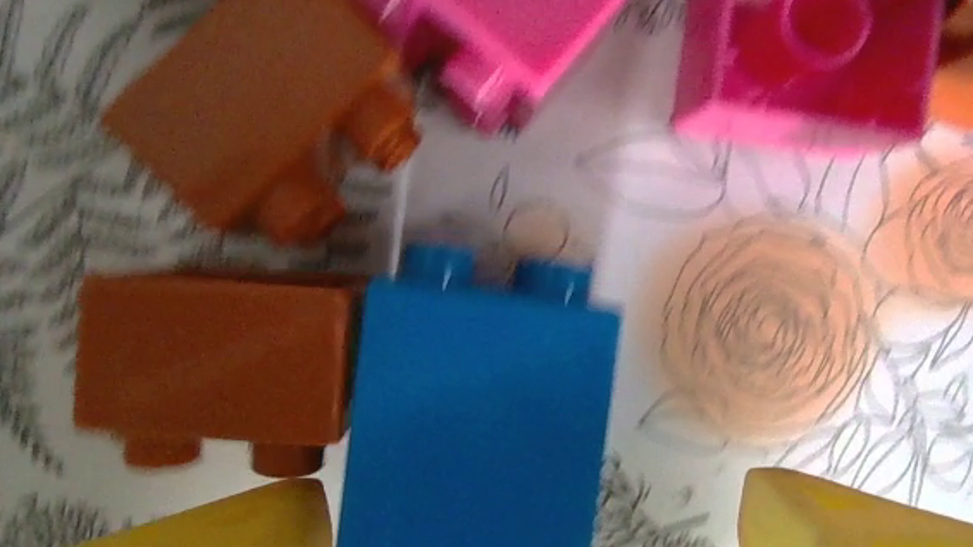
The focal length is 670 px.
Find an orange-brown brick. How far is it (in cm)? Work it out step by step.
Pixel: (281, 76)
Opposite edges: (185, 201), (369, 25)
Span in pixels = √((369 - 185)² + (201 - 25)²) = 255 px
Physical span ≈ 3.0 cm
Depth = focal length × physical span / span in pixels = 670 × 3.0 / 255 = 7.9 cm
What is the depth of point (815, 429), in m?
0.118
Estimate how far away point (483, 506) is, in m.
0.083
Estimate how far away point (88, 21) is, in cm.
10.7
